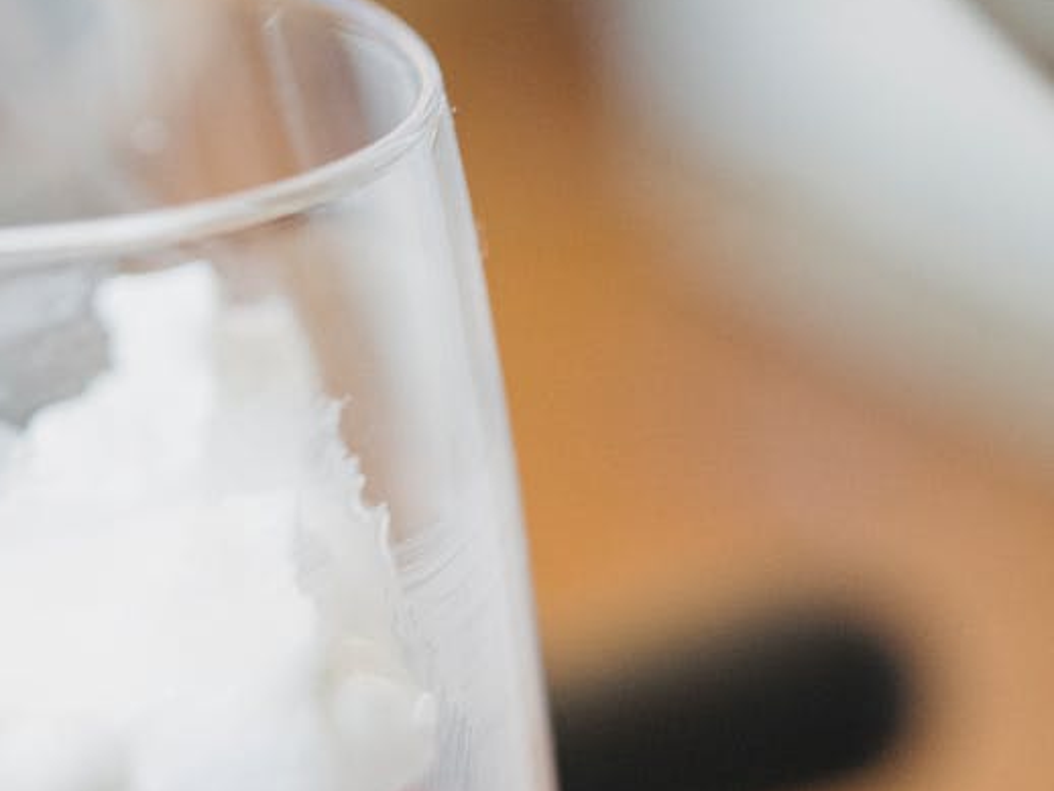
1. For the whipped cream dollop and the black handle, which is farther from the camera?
black handle
